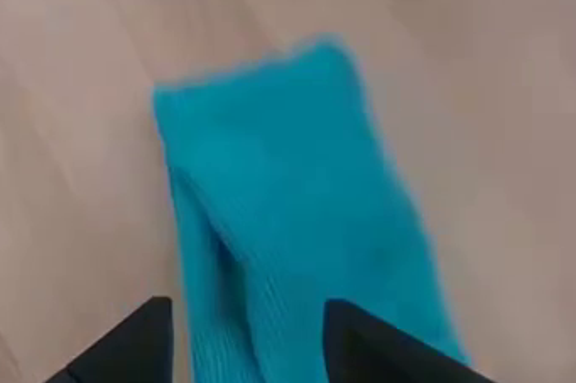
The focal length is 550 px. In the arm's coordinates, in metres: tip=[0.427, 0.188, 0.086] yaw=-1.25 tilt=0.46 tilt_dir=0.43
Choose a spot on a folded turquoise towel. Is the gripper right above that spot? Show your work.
Folded turquoise towel: at (301, 264)
Where the gripper would land: (254, 309)
Error right in the image ≈ 0.015 m
Error up in the image ≈ 0.013 m
Image right, in the arm's axes = (cos(yaw), sin(yaw)) = (cos(-1.25), sin(-1.25)) = (0.315, -0.949)
Image up, in the arm's axes = (-sin(yaw), cos(yaw)) = (0.949, 0.315)
Move = error right * image right + error up * image up = 0.015 * (0.315, -0.949) + 0.013 * (0.949, 0.315) = (0.017, -0.010) m
Target = tip + move = (0.427, 0.188) + (0.017, -0.010) = (0.444, 0.178) m
Distance to move = sqrt(0.017^2 + (-0.010)^2) = 0.01972 m
Lined up (within 0.02 m)? 0.01972 < 0.02, so yes
